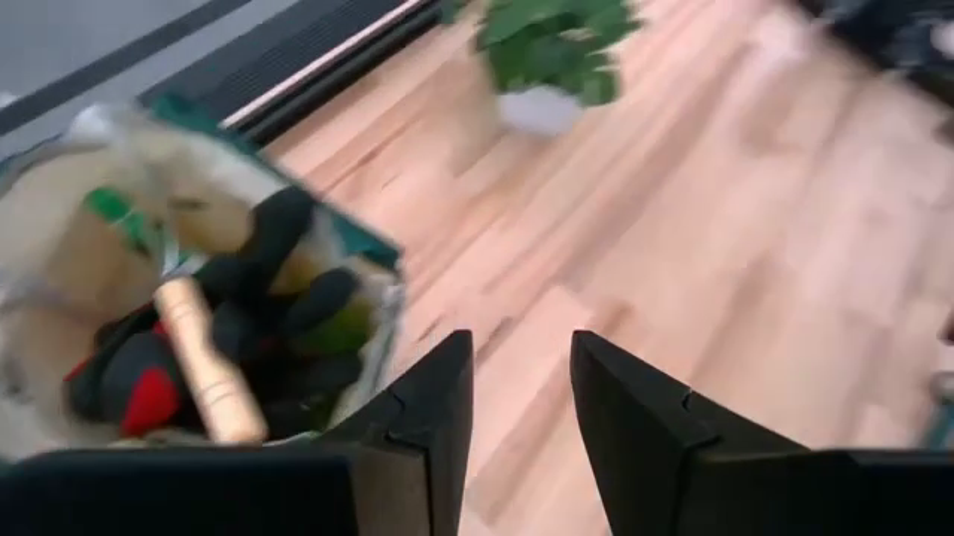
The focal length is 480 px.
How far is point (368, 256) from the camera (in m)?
0.224
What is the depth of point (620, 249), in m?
0.424
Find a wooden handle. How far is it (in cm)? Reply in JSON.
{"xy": [230, 411], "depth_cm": 19.4}
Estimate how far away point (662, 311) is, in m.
0.408
